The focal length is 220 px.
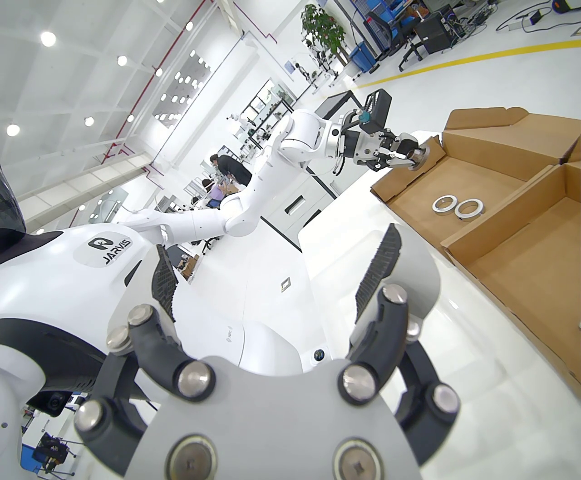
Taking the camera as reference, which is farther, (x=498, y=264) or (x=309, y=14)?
(x=309, y=14)

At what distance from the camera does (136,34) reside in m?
3.851

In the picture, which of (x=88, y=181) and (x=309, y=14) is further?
(x=88, y=181)

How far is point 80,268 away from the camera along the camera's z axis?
318mm

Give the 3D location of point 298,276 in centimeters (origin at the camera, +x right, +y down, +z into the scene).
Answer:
(19.2, 38.8, 200.4)

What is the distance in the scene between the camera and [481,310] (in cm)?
30.8

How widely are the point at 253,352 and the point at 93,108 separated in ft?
19.534

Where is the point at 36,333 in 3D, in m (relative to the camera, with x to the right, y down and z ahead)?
(-0.302, 0.125, 0.259)

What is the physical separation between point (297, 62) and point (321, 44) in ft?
2.281

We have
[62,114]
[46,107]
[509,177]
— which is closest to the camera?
[509,177]

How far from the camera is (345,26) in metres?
3.936

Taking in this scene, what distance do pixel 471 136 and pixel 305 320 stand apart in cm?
143.0

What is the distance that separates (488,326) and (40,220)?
20.933 feet

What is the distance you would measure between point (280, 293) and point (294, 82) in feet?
16.417

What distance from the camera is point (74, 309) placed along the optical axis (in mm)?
285

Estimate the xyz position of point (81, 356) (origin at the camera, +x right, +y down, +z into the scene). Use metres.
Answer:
(-0.268, 0.168, 0.290)

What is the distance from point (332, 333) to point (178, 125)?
6.519 m

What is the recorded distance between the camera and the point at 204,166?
5847 millimetres

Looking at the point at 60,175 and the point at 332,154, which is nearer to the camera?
the point at 332,154

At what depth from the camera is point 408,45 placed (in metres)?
3.492

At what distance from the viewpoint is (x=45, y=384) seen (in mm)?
271

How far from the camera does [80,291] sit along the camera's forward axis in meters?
0.299

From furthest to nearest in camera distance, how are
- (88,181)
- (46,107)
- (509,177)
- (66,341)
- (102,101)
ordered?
(88,181), (102,101), (46,107), (509,177), (66,341)
